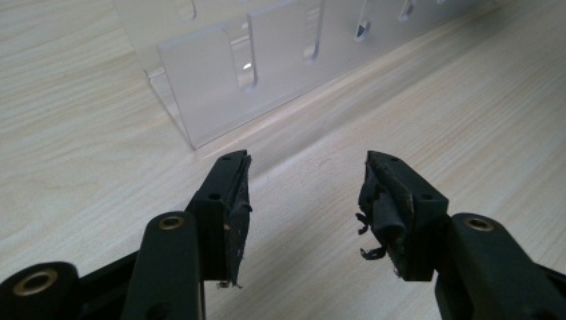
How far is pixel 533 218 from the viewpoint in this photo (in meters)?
0.156

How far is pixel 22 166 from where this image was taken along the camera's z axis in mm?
149

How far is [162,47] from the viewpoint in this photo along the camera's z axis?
0.338ft

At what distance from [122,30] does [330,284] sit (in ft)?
0.711

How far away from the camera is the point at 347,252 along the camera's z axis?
0.140m

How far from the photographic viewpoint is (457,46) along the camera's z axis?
22.5 cm

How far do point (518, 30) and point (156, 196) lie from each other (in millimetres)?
307

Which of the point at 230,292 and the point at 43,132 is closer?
the point at 230,292

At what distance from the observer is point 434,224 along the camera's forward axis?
2.89 inches

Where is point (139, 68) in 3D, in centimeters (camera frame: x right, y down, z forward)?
(-9.4, -6.0, 18.9)

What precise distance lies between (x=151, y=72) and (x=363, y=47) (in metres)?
0.135

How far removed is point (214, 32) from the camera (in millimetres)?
110

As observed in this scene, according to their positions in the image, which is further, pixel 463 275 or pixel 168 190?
pixel 168 190

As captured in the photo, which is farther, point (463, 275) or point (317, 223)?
point (317, 223)

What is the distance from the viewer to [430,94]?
0.645ft

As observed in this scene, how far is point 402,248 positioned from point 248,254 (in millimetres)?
79

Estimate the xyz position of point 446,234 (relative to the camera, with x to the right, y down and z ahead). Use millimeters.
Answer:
(40, 18, 71)

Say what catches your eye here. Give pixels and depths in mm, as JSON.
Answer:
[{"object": "rack", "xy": [227, 80], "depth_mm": 133}]
